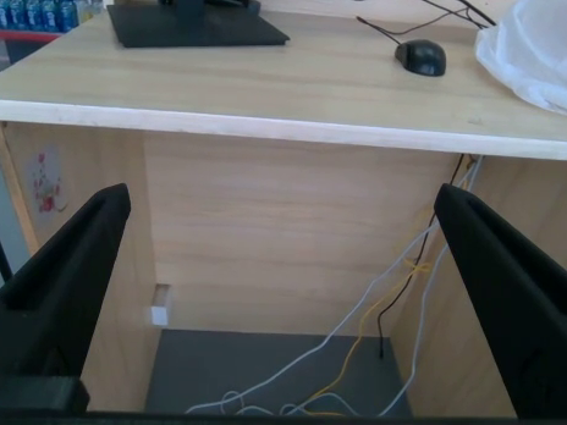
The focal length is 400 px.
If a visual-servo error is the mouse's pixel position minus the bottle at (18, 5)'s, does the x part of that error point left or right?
right
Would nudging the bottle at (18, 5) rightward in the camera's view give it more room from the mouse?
no
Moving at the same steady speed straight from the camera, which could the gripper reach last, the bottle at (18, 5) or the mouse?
the bottle
